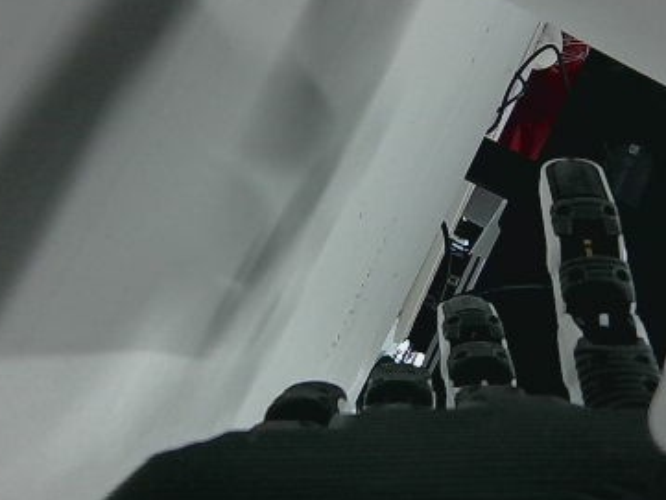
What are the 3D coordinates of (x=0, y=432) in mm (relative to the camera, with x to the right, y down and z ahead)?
(-59, 32, 163)

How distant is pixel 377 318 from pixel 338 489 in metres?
0.369

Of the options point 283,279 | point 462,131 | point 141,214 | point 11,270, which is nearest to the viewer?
point 11,270

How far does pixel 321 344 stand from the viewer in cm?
36.5

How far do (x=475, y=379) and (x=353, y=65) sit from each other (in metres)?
0.094

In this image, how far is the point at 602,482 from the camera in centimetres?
8.4

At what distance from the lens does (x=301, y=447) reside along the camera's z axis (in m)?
0.094

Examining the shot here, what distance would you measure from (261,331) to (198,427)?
3.5 centimetres

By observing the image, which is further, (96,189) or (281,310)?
(281,310)

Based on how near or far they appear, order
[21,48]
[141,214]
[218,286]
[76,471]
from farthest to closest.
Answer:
[218,286] → [76,471] → [141,214] → [21,48]

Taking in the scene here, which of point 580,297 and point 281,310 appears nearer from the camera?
point 580,297

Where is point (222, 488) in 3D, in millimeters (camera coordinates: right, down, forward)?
(-11, 24, 90)

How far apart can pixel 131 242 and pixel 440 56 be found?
0.191 metres

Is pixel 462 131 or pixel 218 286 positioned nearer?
pixel 218 286

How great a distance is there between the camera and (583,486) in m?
0.084

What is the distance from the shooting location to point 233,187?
0.206 metres

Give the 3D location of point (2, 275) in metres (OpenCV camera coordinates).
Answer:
(-0.052, 0.004, 0.141)

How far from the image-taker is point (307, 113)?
229 millimetres

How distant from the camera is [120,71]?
0.143 m

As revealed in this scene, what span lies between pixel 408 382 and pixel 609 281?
55mm

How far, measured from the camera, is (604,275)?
0.205 meters

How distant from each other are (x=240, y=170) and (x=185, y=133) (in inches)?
1.33

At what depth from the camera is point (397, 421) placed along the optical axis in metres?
0.099
